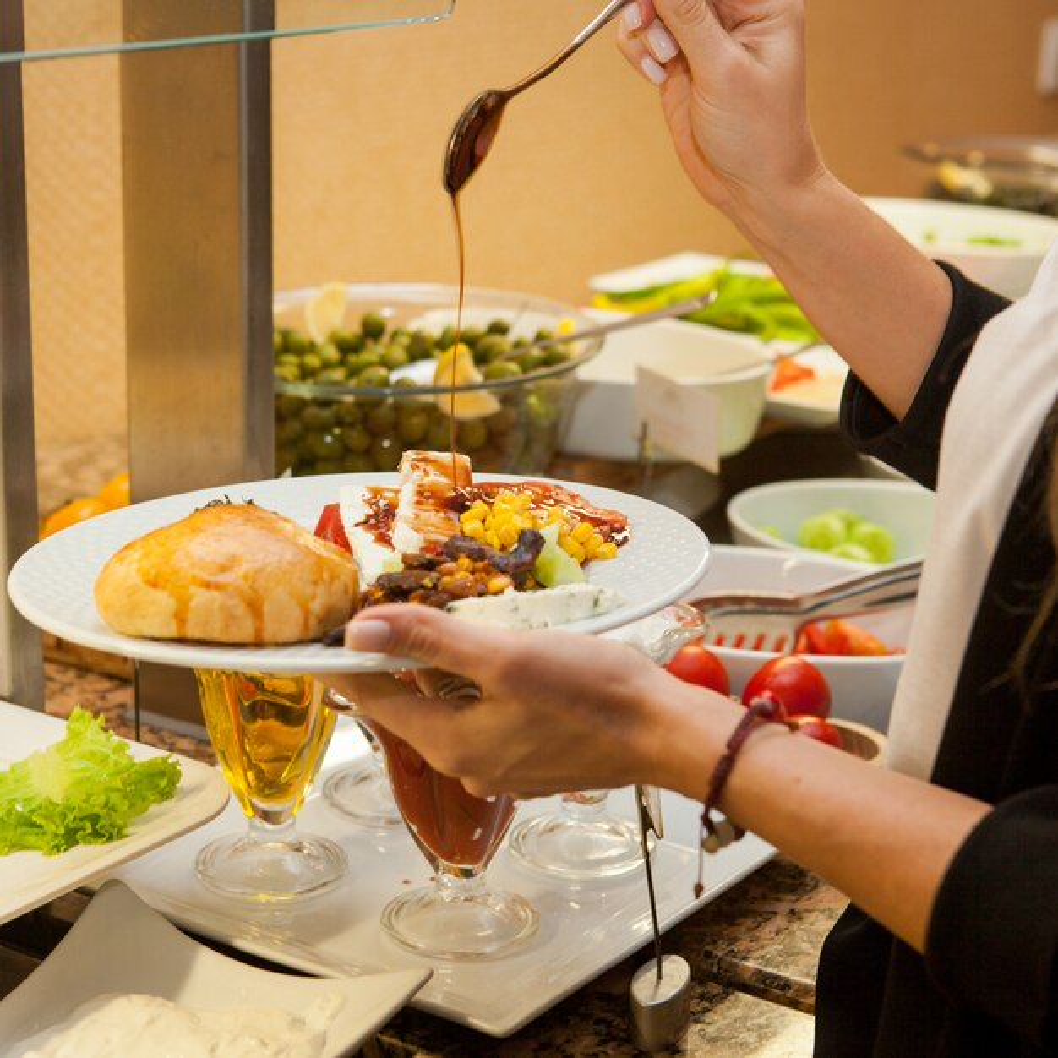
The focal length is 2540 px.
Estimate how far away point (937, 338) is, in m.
1.19
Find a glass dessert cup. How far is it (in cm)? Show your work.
Position in the image: (585, 810)
Edge pixels: (561, 878), (680, 604)
Size in pixels = √((680 - 561)² + (878 - 604)²) = 299 px
True size ≈ 14.7 cm
Depth = focal length × true size / size in pixels = 2540 × 14.7 / 299 = 124.9 cm
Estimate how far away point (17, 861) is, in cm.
112.3
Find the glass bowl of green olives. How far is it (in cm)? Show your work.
Position in the image: (413, 369)
Edge pixels: (278, 379), (599, 349)
Size in pixels = √((599 - 278)² + (379 - 349)²) = 322 px
True size ≈ 21.2 cm
Depth = focal length × true size / size in pixels = 2540 × 21.2 / 322 = 167.2 cm
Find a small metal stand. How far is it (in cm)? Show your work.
Position in the image: (659, 972)
Edge pixels: (643, 786), (663, 1047)
Size in pixels = √((663 - 643)² + (1047 - 786)²) = 262 px
True size ≈ 11.4 cm
Depth = focal length × true size / size in pixels = 2540 × 11.4 / 262 = 110.5 cm
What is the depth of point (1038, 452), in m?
0.94
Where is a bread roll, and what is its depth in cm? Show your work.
Position in the image: (227, 580)
Edge pixels: (95, 587), (355, 577)
Size in pixels = √((355 - 95)² + (587 - 577)²) = 260 px
True size ≈ 10.5 cm
Depth = focal length × true size / size in pixels = 2540 × 10.5 / 260 = 102.6 cm
